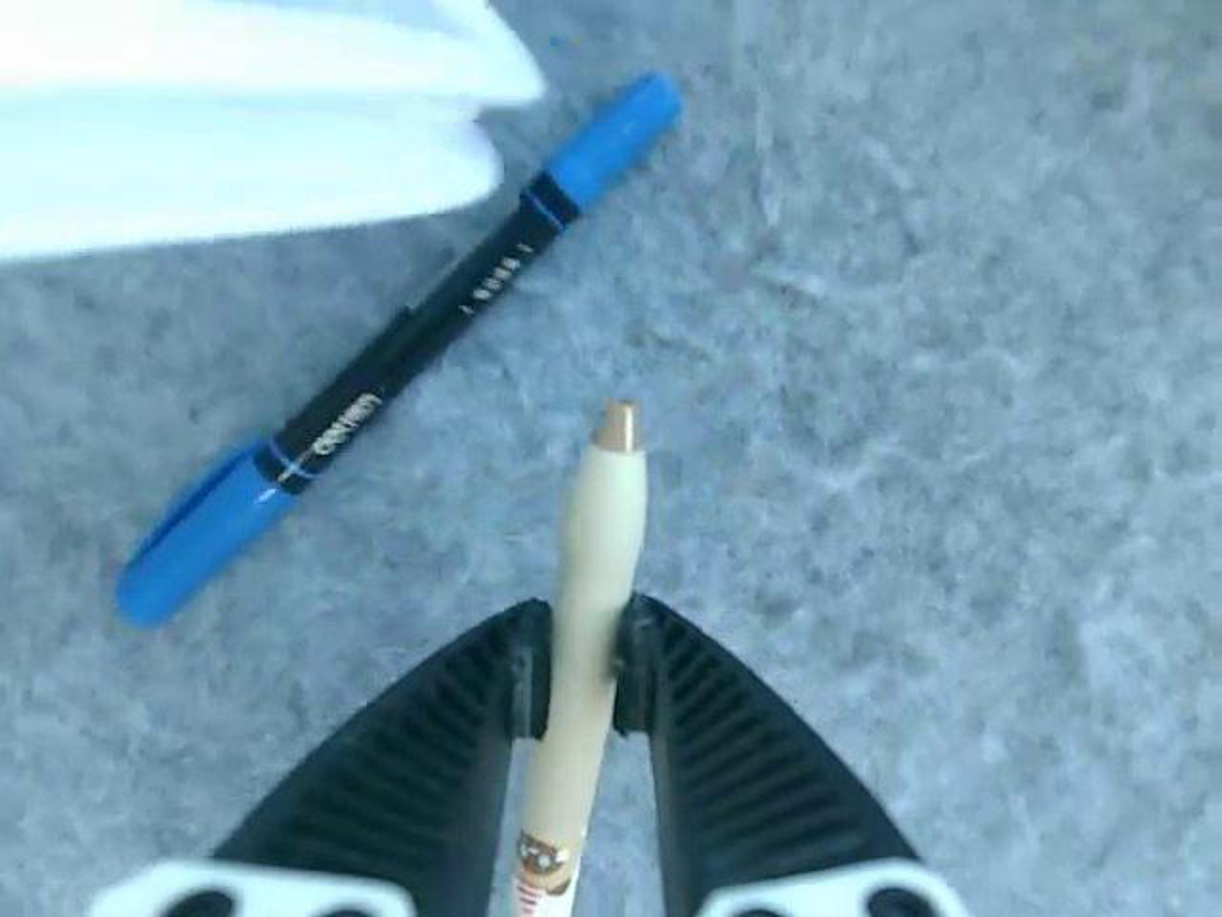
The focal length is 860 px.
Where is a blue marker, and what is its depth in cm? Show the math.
Pixel: (403, 344)
Endpoints: (120, 611), (675, 94)
Apparent size = √((675 − 120)² + (611 − 94)²) = 758 px
Actual size ≈ 14.0 cm
Depth = focal length × actual size / apparent size = 860 × 14.0 / 758 = 15.9 cm
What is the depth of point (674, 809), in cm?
9.0
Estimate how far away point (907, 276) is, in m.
0.158
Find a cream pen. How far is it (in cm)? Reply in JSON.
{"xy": [596, 537], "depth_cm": 11.8}
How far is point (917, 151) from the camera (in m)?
0.153
